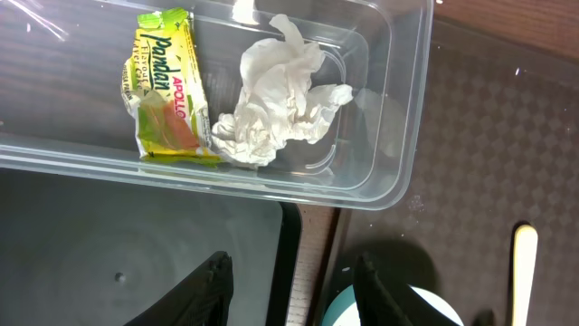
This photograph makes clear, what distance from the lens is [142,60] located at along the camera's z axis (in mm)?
213

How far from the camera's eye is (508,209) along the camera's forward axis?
27.9 cm

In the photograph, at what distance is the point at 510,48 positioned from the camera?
0.28 meters

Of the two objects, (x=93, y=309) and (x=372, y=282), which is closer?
(x=372, y=282)

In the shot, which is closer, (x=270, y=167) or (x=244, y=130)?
(x=244, y=130)

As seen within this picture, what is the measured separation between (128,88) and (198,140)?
6.1 cm

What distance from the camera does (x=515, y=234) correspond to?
0.28 m

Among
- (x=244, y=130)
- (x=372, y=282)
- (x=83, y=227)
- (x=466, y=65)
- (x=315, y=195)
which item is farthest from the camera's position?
(x=466, y=65)

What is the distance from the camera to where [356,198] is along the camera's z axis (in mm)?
160

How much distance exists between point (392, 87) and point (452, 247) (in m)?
0.18

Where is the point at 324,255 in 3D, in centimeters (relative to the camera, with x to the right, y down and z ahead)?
(2.9, 8.2, 26.0)

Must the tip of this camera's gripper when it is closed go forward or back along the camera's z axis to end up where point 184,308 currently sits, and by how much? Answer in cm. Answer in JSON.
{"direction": "back", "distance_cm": 3.5}

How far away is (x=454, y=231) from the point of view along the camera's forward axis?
27.2 centimetres

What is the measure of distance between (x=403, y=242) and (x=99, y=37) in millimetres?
312

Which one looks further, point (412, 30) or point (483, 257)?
point (483, 257)

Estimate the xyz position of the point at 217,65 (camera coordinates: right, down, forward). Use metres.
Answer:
(-0.060, -0.079, 0.237)

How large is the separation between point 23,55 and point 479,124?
0.39m

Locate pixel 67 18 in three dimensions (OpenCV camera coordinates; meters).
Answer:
(-0.179, -0.116, 0.232)

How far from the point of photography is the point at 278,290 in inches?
9.98

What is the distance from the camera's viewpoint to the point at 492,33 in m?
0.28

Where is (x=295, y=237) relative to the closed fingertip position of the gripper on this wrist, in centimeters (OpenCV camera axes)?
(0.4, 3.0, 15.9)

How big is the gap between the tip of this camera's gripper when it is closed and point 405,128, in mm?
104

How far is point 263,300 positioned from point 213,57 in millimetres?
208

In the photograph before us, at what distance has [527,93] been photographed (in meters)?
0.28

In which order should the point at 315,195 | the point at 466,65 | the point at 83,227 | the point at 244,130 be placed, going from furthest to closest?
the point at 466,65
the point at 83,227
the point at 244,130
the point at 315,195

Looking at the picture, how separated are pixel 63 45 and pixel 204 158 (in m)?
0.15

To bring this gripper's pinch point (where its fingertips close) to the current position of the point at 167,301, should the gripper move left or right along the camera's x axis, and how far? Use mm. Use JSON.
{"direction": "left", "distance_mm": 26}
